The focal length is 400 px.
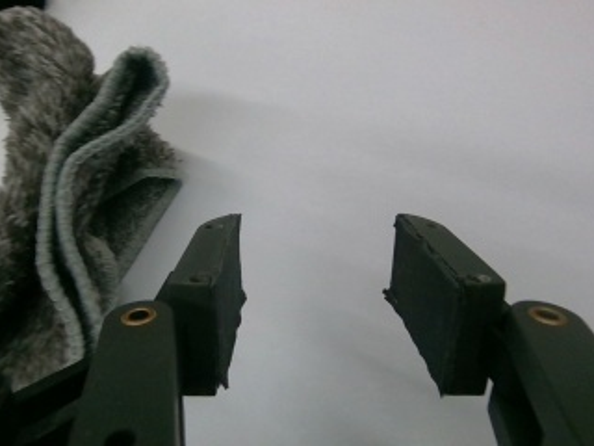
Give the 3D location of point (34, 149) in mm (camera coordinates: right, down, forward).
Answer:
(-103, -29, 154)

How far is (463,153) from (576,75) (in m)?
0.065

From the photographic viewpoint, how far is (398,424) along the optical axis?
0.124 m

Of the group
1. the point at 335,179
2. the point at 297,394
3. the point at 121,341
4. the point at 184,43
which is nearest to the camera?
the point at 121,341

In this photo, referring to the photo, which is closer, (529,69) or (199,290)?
(199,290)

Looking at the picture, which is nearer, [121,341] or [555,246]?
[121,341]

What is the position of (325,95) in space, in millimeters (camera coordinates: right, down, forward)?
(14, -64, 204)

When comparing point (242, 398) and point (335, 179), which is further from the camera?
point (335, 179)

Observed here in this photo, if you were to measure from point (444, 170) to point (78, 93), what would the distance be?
154 millimetres

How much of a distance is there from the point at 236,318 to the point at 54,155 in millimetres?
107

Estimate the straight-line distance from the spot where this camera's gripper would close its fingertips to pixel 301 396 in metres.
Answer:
0.055

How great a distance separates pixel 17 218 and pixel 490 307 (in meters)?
0.162

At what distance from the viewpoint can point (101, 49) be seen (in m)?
0.269

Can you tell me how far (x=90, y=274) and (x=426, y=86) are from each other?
0.169 m

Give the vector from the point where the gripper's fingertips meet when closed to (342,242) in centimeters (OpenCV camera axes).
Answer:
(1.2, 0.1, 4.8)

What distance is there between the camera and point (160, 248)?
0.577 feet

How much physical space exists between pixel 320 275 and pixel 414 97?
0.099 metres

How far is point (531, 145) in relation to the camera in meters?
0.166

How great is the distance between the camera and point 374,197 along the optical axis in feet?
0.552

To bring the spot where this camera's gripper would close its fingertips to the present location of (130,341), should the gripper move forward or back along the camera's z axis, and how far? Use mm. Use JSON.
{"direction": "back", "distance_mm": 52}

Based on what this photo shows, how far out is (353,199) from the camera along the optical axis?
170 millimetres

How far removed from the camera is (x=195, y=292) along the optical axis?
0.231ft

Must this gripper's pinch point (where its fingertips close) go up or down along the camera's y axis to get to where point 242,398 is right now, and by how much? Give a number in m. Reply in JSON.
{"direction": "down", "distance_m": 0.053}

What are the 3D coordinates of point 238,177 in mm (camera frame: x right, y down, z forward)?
(-27, -21, 188)

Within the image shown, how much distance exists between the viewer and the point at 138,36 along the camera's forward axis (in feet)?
0.879

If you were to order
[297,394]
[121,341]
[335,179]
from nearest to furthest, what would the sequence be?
[121,341] → [297,394] → [335,179]

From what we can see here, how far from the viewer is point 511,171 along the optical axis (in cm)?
16.1
